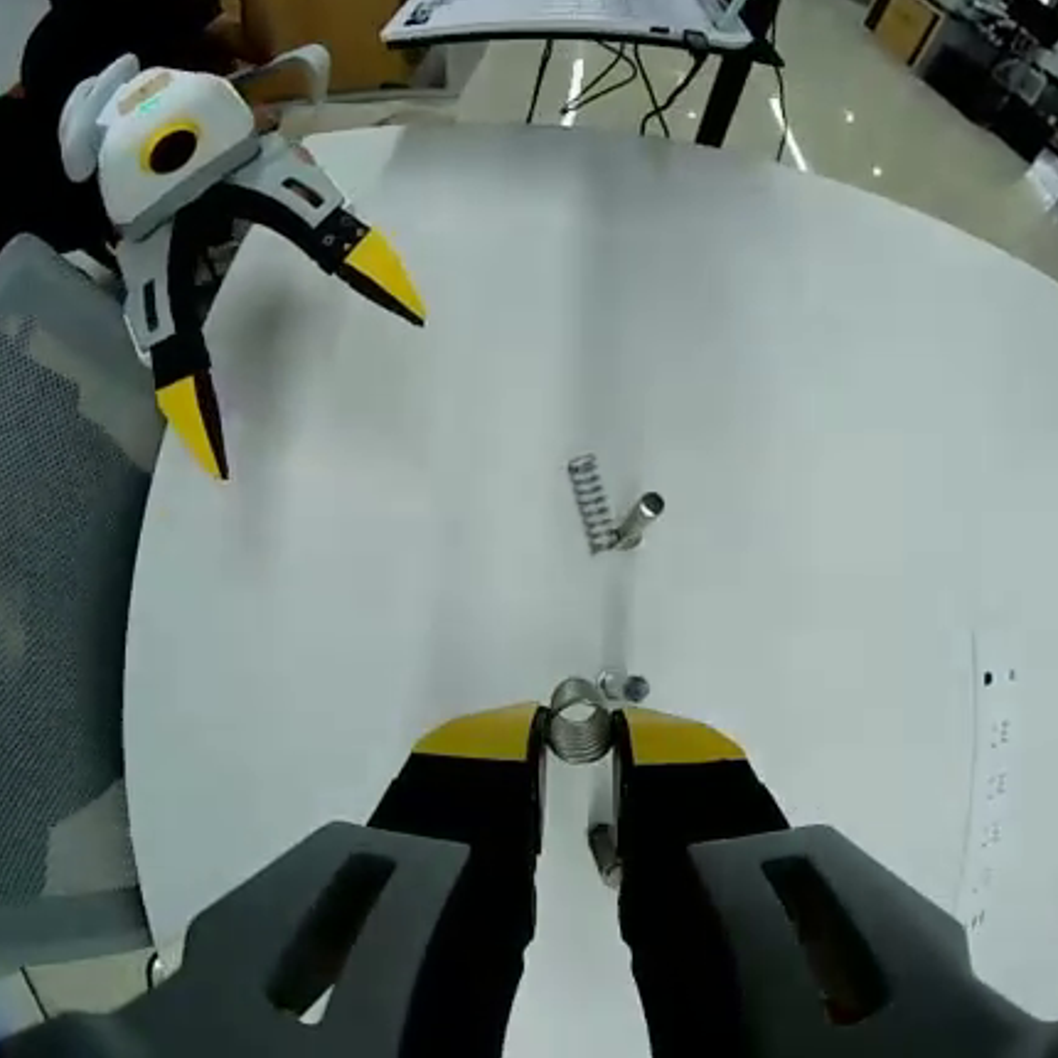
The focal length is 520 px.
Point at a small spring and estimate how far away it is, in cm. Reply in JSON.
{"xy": [594, 510], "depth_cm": 28.1}
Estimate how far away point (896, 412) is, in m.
0.33
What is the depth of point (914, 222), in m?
0.43
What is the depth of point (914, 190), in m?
1.77
